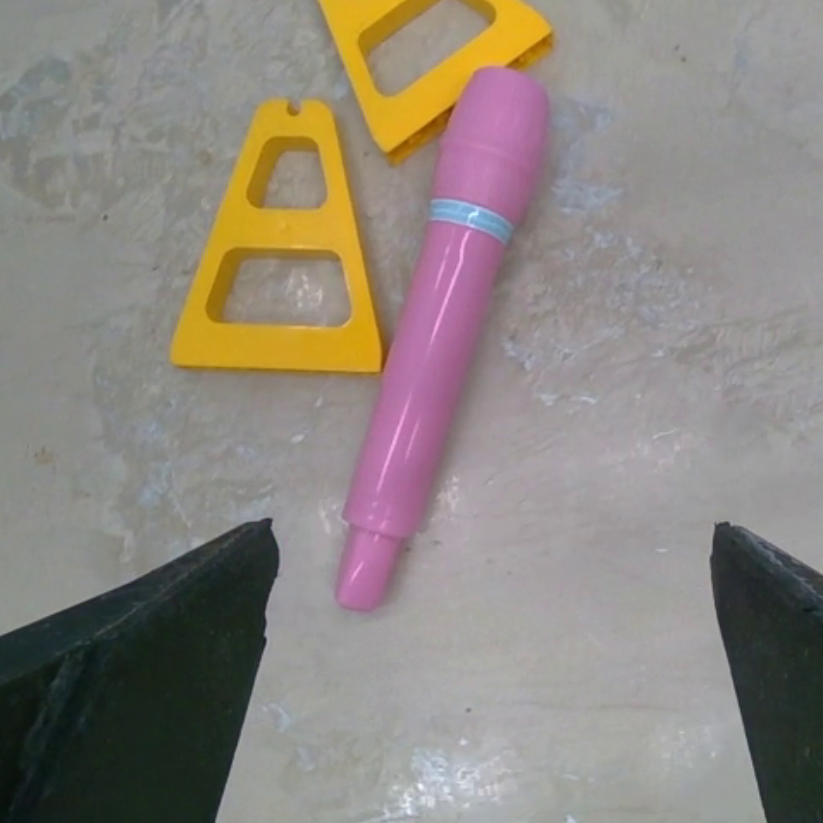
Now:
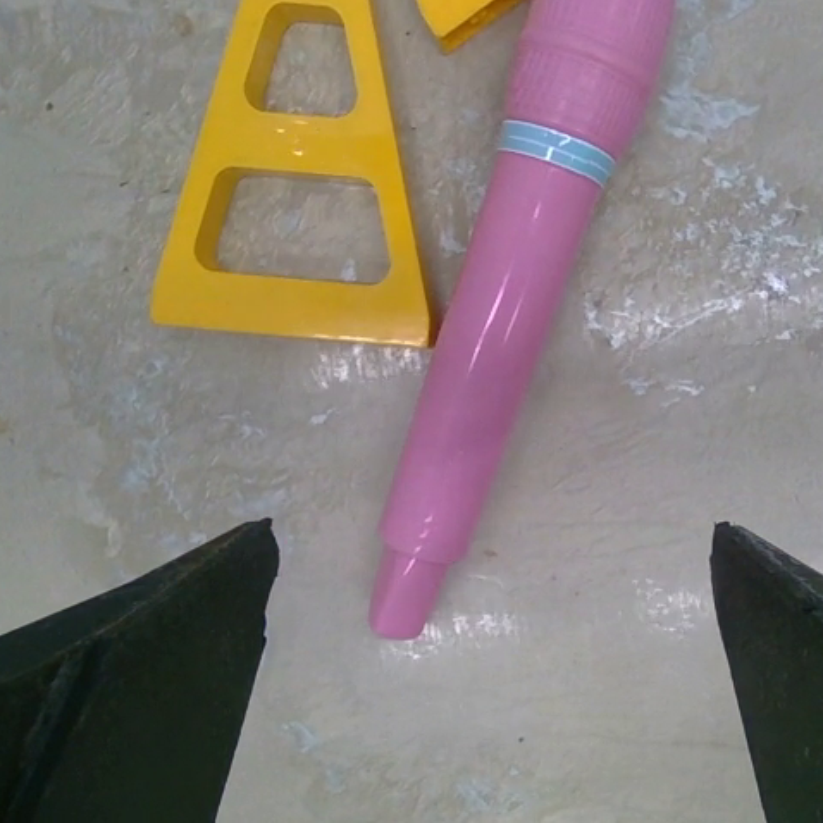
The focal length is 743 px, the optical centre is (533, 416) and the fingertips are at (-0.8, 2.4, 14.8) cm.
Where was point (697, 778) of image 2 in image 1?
[625, 740]
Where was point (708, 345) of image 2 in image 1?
[600, 364]
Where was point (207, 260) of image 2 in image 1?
[215, 316]
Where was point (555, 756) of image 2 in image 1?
[498, 725]
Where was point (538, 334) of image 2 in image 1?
[464, 355]
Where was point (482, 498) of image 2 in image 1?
[428, 493]
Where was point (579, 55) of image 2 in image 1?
[481, 153]
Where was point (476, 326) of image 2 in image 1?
[416, 351]
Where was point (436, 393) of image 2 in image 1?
[386, 401]
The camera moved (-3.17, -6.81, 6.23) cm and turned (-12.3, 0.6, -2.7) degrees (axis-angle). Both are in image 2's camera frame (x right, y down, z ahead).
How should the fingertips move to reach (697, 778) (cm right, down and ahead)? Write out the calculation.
Same point in image 1: (625, 740)
Lens distortion: small
Corrected for the turn = (625, 740) rotated by (12.3, -0.6, 2.7) degrees = (601, 567)
Parallax in y = 567 − 778 = -211 px
Pixels from centre = 567 − 416 = 151 px
Depth = (focal length × move down − pixels from centre × move ahead) ÷ parallax = (743 × (-6.81) − 151 × 6.23) ÷ (-211) = (-5059.83 − 940.73) ÷ (-211) = -6000.56 ÷ (-211) = 28.4 cm
Right of the camera ≈ 6.4 cm
Down from the camera ≈ 14.0 cm
From the fingertips = (right, down, depth) − fingertips = (6.4, 14.0, 28.4) − (-0.8, 2.4, 14.8) = (7.2, 11.6, 13.6) cm
Is that point where the fingertips would close? no
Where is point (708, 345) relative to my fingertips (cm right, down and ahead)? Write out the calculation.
Same point in image 1: (600, 364)
Lens distortion: small
Corrected for the turn = (600, 364) rotated by (12.3, -0.6, 2.7) degrees = (601, 202)
Parallax in y = 202 − 345 = -143 px
Pixels from centre = 202 − 416 = -214 px
Depth = (focal length × move down − pixels from centre × move ahead) ÷ parallax = (743 × (-6.81) − (-214) × 6.23) ÷ (-143) = (-5059.83 − (-1333.22)) ÷ (-143) = -3726.61 ÷ (-143) = 26.1 cm
Right of the camera = (x − centre x) × depth ÷ focal length = (708 − 533) × 26.1 ÷ 743 = 6.1 cm
Down from the camera = (y − centre y) × depth ÷ focal length = (345 − 416) × 26.1 ÷ 743 = -2.5 cm
From the fingertips = (right, down, depth) − fingertips = (6.1, -2.5, 26.1) − (-0.8, 2.4, 14.8) = (6.9, -4.9, 11.3) cm
Is that point where the fingertips would close? no
